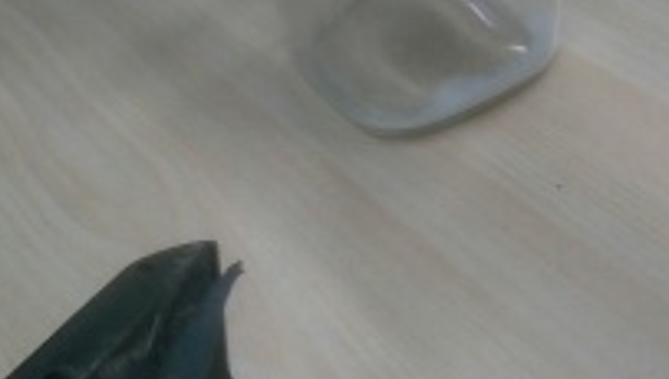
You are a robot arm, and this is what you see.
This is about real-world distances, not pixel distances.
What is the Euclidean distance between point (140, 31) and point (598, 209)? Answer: 16.2 centimeters
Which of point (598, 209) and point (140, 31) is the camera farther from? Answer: point (140, 31)
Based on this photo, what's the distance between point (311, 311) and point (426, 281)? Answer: 2.8 centimeters
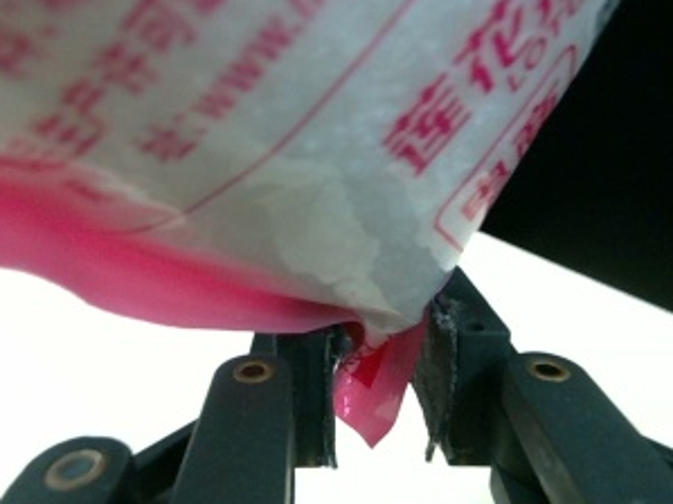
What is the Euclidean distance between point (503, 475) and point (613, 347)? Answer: 19.2 centimeters
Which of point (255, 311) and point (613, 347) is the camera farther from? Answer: point (613, 347)
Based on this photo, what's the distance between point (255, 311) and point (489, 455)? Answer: 4.5 centimeters
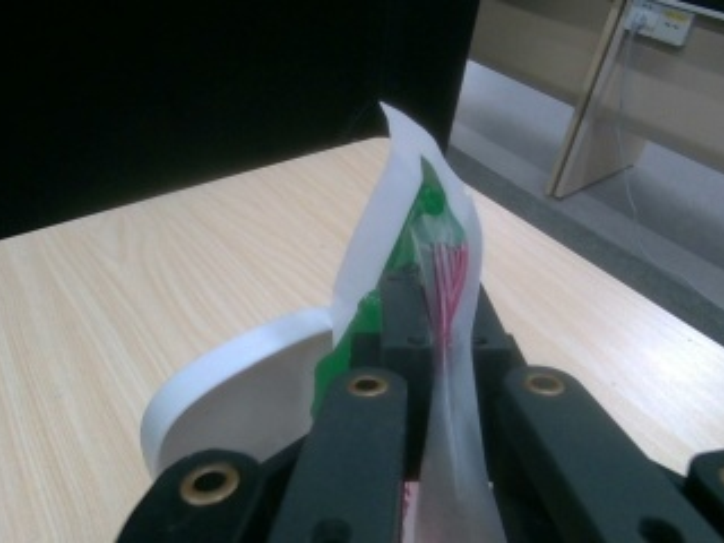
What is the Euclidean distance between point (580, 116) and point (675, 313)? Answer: 69.4 centimeters
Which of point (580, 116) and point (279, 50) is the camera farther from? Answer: point (580, 116)
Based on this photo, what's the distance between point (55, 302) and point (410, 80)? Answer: 92.6 centimeters
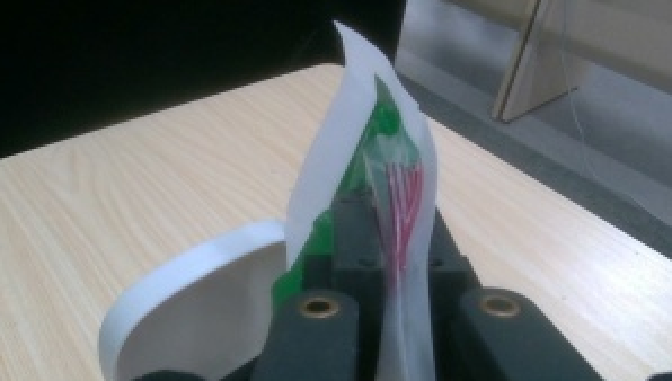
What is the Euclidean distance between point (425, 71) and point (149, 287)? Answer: 215.9 centimeters
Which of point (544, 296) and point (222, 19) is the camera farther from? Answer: point (222, 19)
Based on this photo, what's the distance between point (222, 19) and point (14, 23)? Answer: 33.0 centimeters
